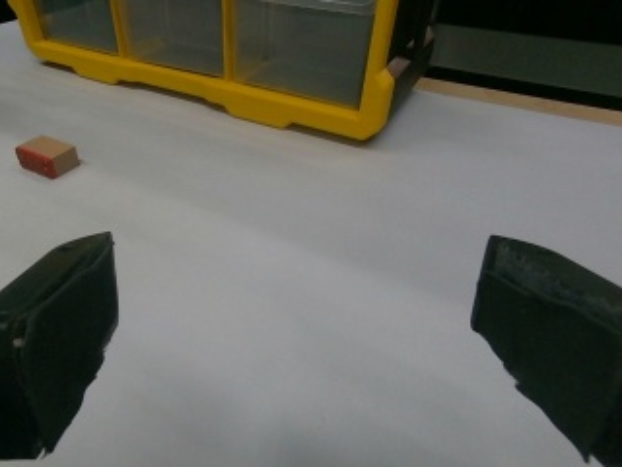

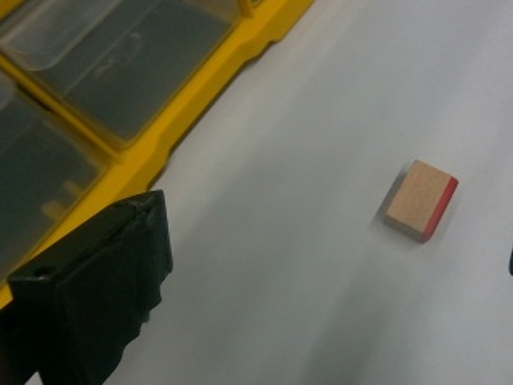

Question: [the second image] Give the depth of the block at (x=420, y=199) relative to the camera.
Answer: I'd estimate 17.3 centimetres.

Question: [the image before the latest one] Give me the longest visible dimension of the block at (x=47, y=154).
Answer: Probably 4.2 centimetres.

